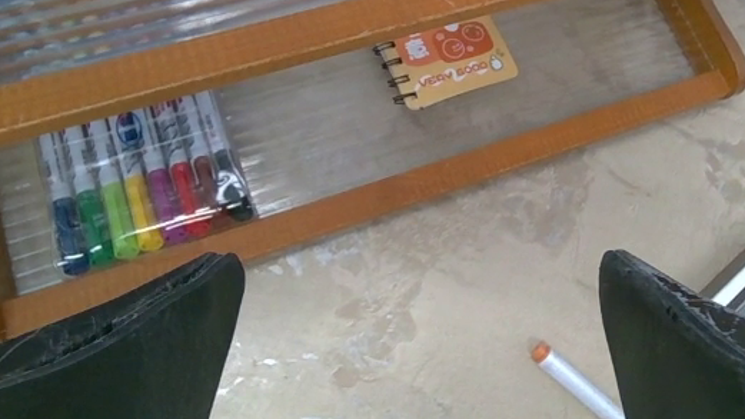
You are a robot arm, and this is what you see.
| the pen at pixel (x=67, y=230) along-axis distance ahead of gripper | 10.9 cm |
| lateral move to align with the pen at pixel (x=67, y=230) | left 19.4 cm |
